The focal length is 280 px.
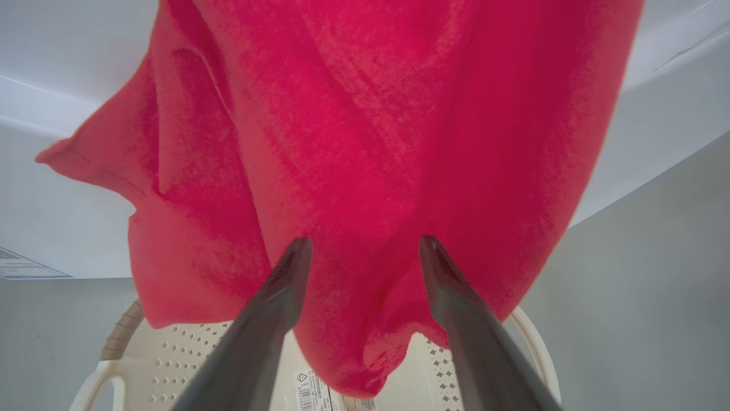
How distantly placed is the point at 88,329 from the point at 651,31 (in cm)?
53.0

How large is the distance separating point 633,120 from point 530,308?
11.22 inches

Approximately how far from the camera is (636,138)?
0.196 m

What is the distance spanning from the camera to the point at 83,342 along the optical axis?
28.1 centimetres

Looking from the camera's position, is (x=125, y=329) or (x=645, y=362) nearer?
(x=125, y=329)

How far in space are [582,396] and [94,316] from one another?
0.590 meters

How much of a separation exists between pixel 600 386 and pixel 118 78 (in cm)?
60.6

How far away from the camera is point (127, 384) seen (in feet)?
0.706

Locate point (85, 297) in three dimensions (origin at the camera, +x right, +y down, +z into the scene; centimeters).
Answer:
(-30.9, 8.5, 29.8)

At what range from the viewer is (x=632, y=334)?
0.401 metres

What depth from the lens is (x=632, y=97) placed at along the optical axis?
0.175 m

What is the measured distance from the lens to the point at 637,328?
1.333ft

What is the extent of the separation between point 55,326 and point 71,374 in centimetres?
5.6

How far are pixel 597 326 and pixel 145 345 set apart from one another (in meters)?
0.551

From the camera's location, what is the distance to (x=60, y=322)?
28.4cm

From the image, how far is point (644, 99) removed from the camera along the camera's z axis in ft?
0.572

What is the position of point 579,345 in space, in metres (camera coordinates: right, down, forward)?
(0.298, 0.173, 0.380)

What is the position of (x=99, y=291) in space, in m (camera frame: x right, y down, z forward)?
(-0.296, 0.079, 0.302)

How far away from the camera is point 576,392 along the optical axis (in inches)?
13.79
